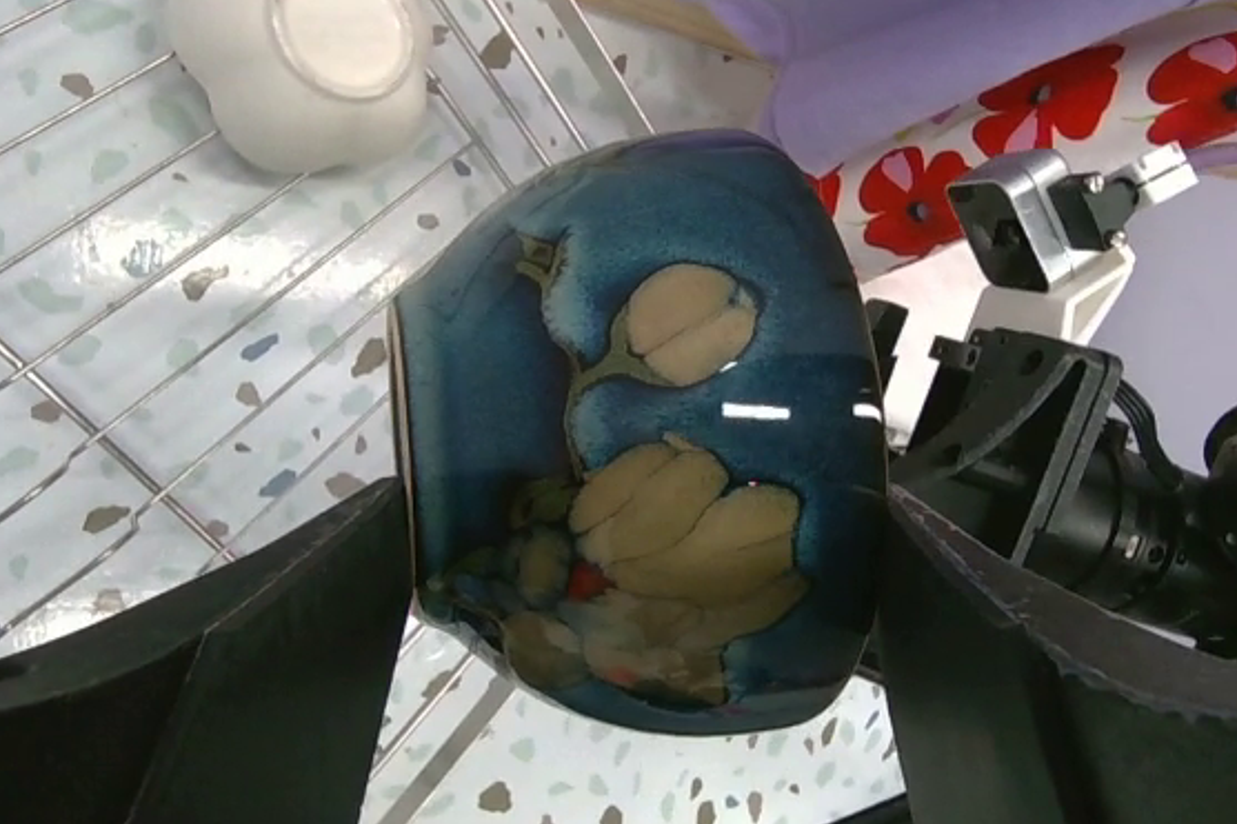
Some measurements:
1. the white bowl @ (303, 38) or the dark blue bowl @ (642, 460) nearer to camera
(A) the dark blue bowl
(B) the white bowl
A
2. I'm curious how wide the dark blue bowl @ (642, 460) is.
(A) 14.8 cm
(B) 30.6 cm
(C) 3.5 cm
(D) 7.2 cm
D
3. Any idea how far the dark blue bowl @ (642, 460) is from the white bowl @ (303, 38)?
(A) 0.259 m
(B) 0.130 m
A
